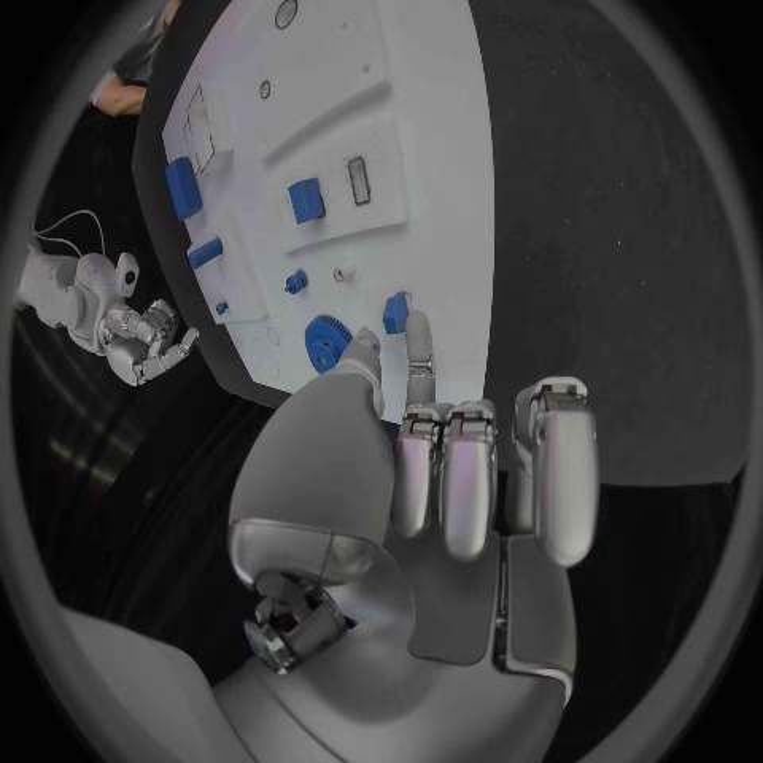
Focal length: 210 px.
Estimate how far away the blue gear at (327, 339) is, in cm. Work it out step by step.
True span ≈ 4.1 cm
Edges: (310, 357), (342, 324)
Apparent span = √((342 - 310)² + (357 - 324)²) = 46 px
Distance from the camera = focal length · true span / apparent span = 210 · 4.1 / 46 = 18.7 cm
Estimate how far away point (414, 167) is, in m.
0.096
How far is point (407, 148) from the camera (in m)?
0.091
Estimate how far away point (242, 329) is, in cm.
27.4
